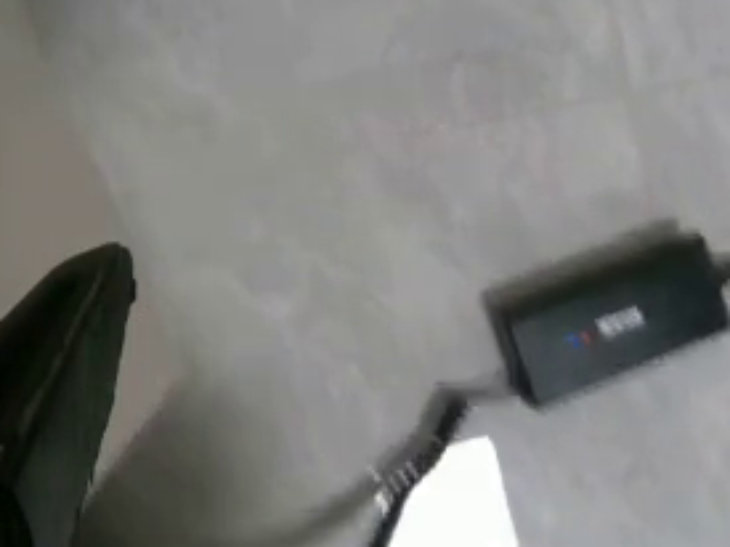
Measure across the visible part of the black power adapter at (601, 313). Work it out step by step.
Physical size ~ 22.0 cm
Endpoints: (502, 354), (718, 267)
Apparent size = sqrt((718 - 502)**2 + (354 - 267)**2) = 233 px
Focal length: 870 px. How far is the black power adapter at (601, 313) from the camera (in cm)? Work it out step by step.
Depth = focal length * physical size / apparent size = 870 * 22.0 / 233 = 82.1 cm
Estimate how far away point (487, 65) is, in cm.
81.0
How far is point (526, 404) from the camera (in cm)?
81.3
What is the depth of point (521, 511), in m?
0.824
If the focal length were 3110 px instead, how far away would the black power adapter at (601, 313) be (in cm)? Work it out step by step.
Depth = focal length * physical size / apparent size = 3110 * 22.0 / 233 = 293.6 cm
